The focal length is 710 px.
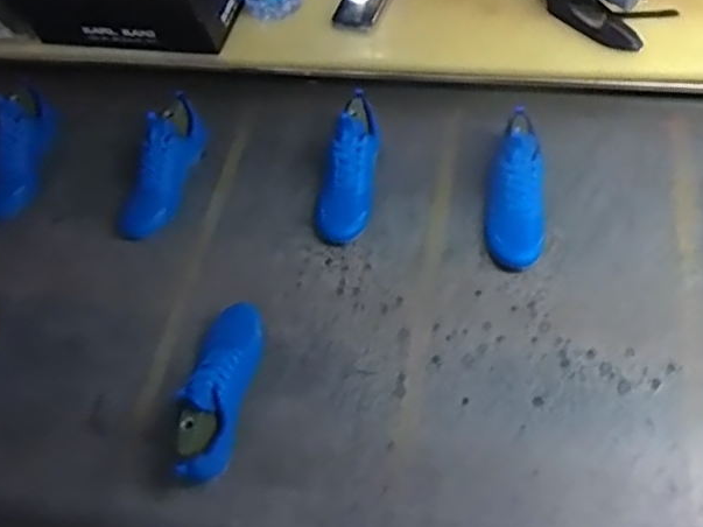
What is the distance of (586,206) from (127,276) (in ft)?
2.23

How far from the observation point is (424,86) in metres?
1.15

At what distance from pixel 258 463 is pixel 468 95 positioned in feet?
2.11

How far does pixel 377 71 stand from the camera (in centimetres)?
118.8

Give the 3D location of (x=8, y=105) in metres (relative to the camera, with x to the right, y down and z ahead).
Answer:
(-0.540, -0.252, 1.195)

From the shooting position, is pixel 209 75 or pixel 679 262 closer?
pixel 679 262

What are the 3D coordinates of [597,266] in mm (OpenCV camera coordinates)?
(336, 4, 932)

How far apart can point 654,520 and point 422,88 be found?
28.89 inches

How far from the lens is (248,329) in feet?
3.15

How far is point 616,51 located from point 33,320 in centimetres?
96.3

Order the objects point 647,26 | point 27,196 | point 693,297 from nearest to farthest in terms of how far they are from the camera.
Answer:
point 693,297
point 647,26
point 27,196

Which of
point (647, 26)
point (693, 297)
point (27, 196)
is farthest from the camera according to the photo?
point (27, 196)

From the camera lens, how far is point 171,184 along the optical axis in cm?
112.5

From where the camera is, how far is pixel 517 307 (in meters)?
0.93

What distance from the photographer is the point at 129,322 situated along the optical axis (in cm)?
106.4

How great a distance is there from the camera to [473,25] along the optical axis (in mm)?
1164

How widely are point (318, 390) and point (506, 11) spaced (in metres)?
0.70

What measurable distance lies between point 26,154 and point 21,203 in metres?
0.08

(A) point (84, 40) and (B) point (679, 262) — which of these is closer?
(B) point (679, 262)

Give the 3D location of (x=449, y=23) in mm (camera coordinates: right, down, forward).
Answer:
(166, -405, 1178)

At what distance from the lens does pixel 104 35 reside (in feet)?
4.08

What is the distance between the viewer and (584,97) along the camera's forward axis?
1080 mm
